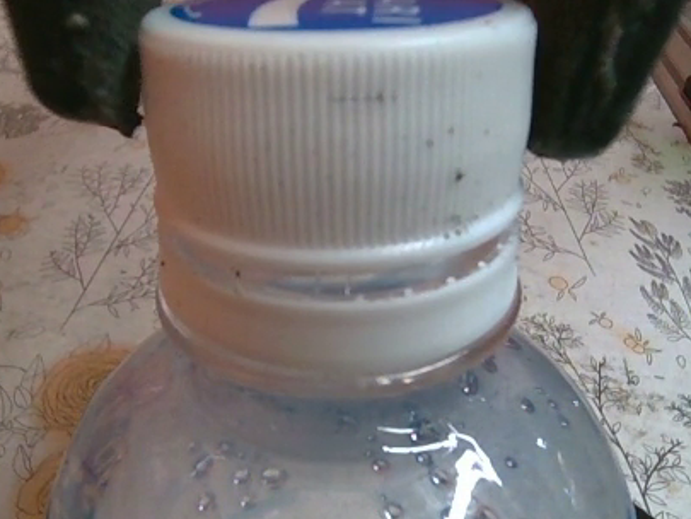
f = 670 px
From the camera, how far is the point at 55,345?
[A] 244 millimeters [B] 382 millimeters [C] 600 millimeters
[A]
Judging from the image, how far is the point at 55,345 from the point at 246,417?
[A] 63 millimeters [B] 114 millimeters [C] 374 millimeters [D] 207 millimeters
[D]
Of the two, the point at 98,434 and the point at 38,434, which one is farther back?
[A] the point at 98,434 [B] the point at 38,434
[B]
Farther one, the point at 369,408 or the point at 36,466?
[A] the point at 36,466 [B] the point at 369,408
[A]
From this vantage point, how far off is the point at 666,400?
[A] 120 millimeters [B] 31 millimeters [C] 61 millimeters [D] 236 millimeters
[D]
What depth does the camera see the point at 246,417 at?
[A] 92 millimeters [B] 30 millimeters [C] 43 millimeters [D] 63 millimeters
[D]
